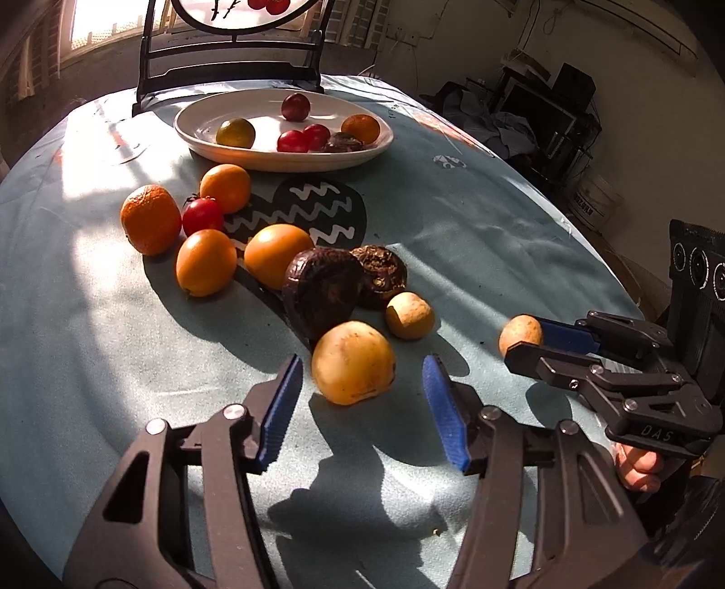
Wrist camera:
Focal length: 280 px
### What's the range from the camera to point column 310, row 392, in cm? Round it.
13

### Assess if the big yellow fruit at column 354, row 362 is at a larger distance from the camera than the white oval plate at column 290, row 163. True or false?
False.

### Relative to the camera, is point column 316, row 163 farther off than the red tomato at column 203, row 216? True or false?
True.

